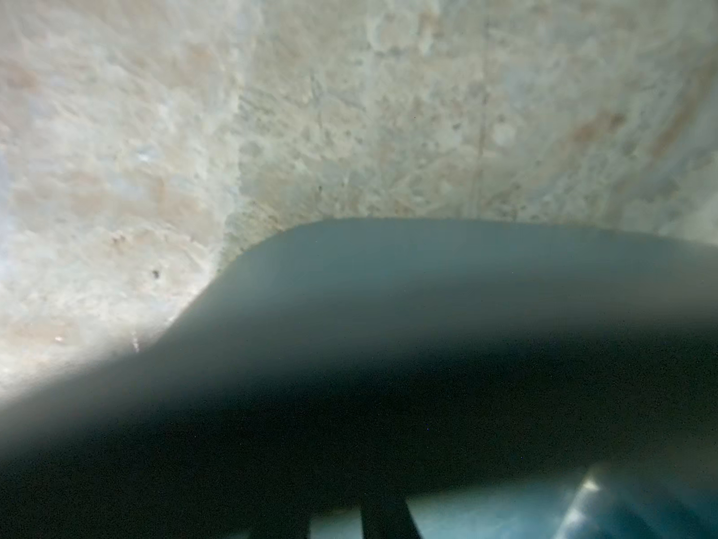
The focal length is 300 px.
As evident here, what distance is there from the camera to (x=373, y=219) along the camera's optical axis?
0.075 m

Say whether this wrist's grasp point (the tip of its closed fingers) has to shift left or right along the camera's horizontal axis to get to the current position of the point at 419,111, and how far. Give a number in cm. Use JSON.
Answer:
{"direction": "right", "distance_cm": 2.3}

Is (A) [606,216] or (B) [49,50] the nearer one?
(B) [49,50]

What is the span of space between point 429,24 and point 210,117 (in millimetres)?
47

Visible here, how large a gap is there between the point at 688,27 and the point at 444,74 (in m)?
0.052

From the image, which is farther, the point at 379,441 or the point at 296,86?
the point at 379,441

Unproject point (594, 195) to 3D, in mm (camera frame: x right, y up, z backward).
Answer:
(58, 17, -82)

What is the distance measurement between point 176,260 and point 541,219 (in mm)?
92

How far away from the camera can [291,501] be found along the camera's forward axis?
0.065 meters

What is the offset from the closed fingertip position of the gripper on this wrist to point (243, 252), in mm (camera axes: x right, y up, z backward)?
(-19, 57, 21)

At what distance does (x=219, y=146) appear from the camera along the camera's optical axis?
6.3 cm

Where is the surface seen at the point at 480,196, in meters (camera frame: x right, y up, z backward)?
(0.029, 0.016, -0.077)

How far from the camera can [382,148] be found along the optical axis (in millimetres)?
69

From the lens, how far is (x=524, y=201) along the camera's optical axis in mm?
79

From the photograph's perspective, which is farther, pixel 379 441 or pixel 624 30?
pixel 379 441

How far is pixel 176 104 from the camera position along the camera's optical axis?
0.059 meters

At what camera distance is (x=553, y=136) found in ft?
0.246

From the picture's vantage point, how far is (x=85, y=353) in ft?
0.241

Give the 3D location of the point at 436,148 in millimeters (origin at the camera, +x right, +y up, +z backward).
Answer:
(17, 26, -71)

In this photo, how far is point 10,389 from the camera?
7.3 centimetres

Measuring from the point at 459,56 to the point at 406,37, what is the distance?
0.012 meters

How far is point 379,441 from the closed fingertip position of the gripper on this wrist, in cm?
1.6

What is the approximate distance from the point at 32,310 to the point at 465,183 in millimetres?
110

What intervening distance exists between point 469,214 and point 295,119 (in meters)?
0.046
